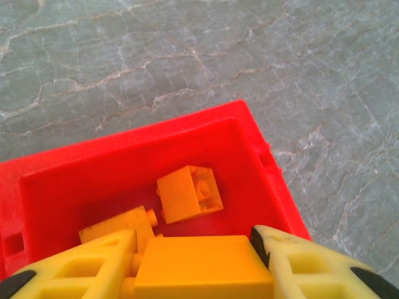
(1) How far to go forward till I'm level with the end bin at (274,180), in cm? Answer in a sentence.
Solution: Only counting the approach direction, the end bin at (274,180) is forward of the fingertip plane by 3.0cm.
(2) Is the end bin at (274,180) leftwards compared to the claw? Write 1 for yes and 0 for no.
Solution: 0
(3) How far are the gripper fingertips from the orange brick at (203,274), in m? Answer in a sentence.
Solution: From the end effector fingertips to the orange brick at (203,274) it is 0.033m.
